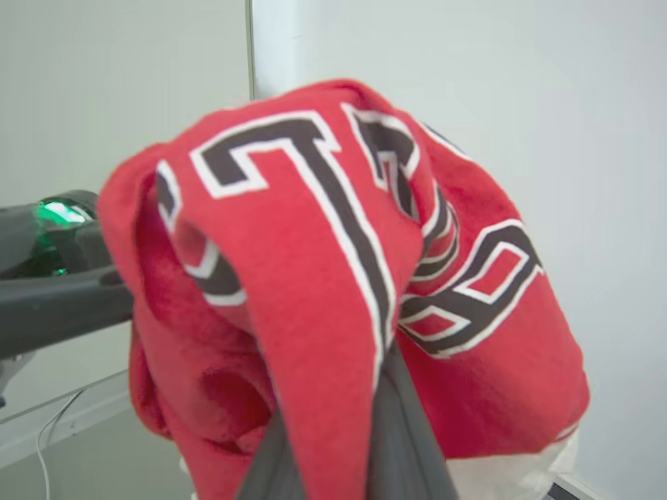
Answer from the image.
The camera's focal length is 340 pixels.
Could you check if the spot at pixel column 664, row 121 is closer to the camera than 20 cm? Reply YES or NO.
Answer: NO
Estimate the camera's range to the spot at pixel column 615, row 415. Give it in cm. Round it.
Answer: 50 cm
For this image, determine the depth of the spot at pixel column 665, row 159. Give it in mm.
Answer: 407 mm
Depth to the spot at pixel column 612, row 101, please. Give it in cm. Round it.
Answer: 44 cm
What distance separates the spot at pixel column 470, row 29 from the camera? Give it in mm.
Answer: 586 mm
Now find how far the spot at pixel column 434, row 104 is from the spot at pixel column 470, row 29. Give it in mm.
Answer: 133 mm
